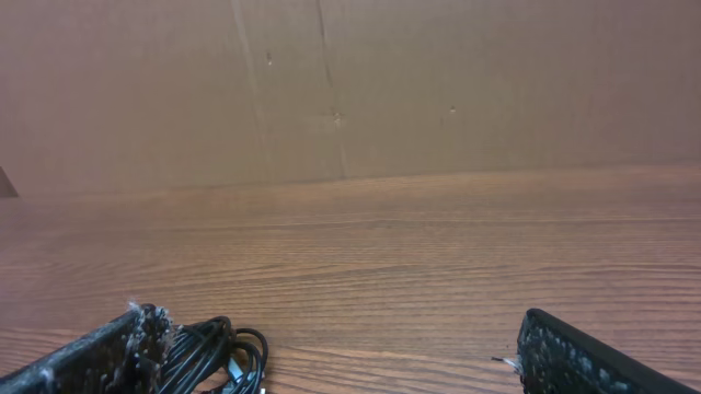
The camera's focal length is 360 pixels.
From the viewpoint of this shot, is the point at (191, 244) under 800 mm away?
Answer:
yes
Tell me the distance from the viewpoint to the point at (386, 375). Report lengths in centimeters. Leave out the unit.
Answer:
28.5
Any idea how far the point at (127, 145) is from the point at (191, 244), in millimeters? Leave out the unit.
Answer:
346
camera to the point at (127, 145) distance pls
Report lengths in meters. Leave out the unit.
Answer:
0.725
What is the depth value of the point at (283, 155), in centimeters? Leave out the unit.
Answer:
66.7
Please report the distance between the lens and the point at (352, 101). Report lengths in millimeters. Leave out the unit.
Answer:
598
